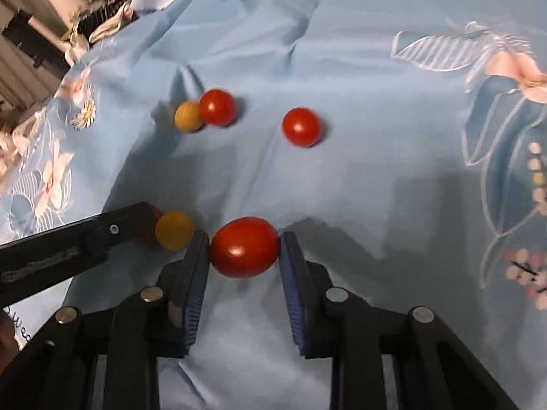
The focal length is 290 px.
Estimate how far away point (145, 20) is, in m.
0.48
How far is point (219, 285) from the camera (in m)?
0.16
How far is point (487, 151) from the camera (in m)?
0.14
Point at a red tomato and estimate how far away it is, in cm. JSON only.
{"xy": [244, 246], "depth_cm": 11.3}
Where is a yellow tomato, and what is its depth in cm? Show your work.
Pixel: (175, 231)
Endpoints: (165, 249), (183, 212)
Apparent span = sqrt((183 - 165)^2 + (249 - 212)^2) = 41 px
Real span: about 2.7 cm
Depth = focal length * real span / apparent span = 290 * 2.7 / 41 = 19.1 cm
